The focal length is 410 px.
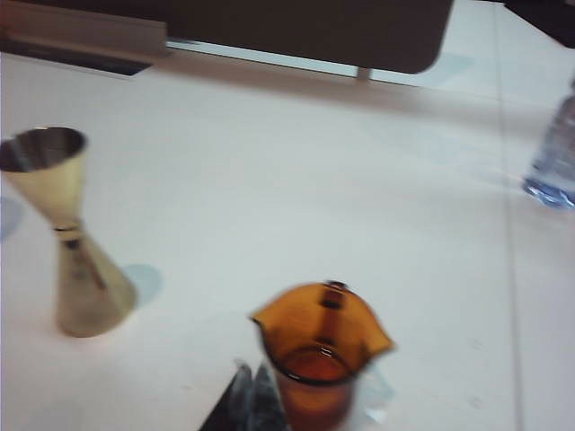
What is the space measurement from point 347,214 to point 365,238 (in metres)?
0.04

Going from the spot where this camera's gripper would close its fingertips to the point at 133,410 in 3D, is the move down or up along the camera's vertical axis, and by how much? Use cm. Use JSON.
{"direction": "down", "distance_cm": 7.1}

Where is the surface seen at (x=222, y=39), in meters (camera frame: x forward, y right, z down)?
(0.658, -0.113, -0.280)

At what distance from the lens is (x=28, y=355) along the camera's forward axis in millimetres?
250

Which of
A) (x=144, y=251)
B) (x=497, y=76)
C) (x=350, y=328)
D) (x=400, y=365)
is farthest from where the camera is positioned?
(x=497, y=76)

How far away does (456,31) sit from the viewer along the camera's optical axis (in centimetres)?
85.7

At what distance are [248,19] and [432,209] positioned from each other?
1.403 ft

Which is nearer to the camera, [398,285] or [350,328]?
[350,328]

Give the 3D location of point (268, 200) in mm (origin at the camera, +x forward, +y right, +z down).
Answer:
(383, -23, -13)

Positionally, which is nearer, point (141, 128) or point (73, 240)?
point (73, 240)

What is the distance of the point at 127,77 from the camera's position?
23.65 inches

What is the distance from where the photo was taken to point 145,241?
33.4 cm

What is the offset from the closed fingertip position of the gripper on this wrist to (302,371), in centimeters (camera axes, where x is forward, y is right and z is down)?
(14.7, 1.5, 5.6)

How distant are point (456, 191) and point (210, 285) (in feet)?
0.84

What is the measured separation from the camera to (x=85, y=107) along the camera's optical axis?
1.711ft

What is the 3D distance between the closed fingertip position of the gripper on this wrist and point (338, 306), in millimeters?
135

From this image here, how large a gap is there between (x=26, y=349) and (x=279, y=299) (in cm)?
16.7

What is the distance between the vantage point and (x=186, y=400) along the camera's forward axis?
232 mm

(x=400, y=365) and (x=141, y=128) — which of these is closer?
(x=400, y=365)

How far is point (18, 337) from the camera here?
26.0 cm

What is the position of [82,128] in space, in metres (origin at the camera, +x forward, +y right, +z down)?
(0.477, -0.244, -0.099)

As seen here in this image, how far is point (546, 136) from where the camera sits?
14.99 inches

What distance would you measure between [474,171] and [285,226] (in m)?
0.22

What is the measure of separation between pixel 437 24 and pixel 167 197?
0.42 m

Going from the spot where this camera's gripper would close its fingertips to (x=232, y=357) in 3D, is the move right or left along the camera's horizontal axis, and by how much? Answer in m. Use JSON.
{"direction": "left", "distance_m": 0.028}

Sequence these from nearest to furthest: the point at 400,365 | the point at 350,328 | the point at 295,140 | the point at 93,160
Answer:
the point at 350,328 → the point at 400,365 → the point at 93,160 → the point at 295,140

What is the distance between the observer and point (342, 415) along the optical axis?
22.1cm
